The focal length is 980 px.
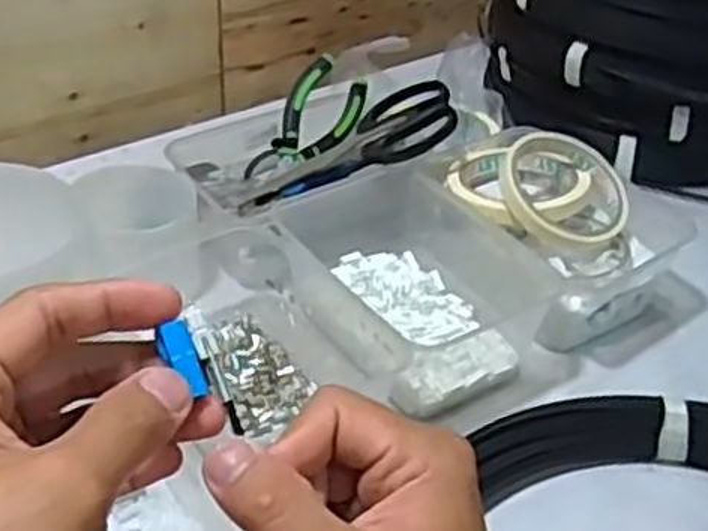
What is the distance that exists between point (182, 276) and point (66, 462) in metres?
0.42

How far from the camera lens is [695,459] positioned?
56.3 cm

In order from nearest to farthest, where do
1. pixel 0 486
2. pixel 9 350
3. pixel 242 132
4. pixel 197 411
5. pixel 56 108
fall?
pixel 0 486 < pixel 9 350 < pixel 197 411 < pixel 242 132 < pixel 56 108

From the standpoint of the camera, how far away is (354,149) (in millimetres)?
699

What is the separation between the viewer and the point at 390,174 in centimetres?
69.1

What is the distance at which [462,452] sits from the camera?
328mm

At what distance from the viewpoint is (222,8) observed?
38.97 inches

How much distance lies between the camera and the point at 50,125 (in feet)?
3.01

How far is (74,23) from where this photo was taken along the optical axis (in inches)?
35.13

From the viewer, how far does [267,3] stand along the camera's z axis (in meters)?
1.02

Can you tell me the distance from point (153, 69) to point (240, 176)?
28.7cm

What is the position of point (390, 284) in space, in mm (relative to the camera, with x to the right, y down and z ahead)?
(25, 13, 667)

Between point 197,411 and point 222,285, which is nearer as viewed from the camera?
point 197,411

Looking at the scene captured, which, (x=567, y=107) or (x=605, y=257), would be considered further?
(x=567, y=107)

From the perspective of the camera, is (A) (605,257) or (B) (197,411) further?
(A) (605,257)

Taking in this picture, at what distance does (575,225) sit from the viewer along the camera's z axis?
0.68 metres

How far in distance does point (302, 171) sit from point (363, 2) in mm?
441

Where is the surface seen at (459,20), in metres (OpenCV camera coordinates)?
(0.127, -0.294, 1.179)

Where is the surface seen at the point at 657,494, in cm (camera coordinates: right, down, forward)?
(16.9, 12.7, 54.8)

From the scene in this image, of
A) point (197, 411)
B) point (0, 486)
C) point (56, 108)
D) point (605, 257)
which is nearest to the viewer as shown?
point (0, 486)

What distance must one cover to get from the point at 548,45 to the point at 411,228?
19.6 centimetres

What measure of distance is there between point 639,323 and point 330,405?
39.0 centimetres

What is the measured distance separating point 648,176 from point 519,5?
0.17 m
